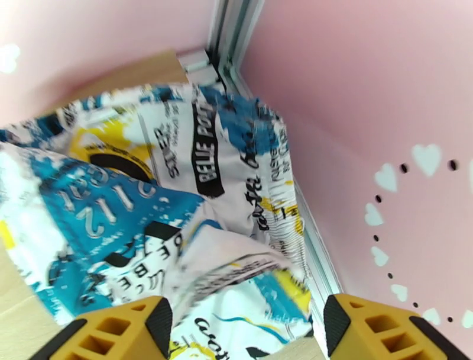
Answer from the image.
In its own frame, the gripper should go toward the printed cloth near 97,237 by 88 millimeters left and 2 millimeters up.
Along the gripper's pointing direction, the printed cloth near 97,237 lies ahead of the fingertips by 39 millimeters.
